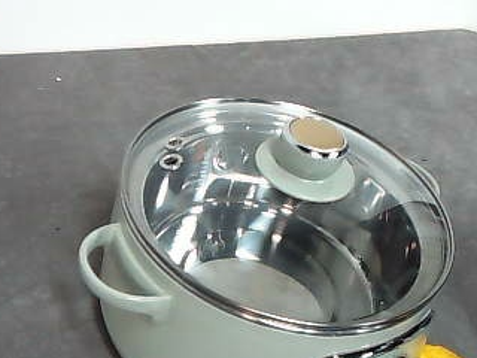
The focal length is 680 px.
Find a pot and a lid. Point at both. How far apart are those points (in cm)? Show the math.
Pot: at (278, 248), depth ≈ 58.7 cm
Lid: at (264, 203), depth ≈ 55.7 cm
Gap in the image plane ≈ 3.9 cm
Depth gap = 58.7 − 55.7 = 3.0 cm
Distance = √(gap in the image plane² + depth gap²) = √(3.9² + 3.0²) = 4.9 cm
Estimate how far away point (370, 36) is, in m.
1.018
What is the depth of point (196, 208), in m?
0.542
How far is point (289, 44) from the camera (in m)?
0.943
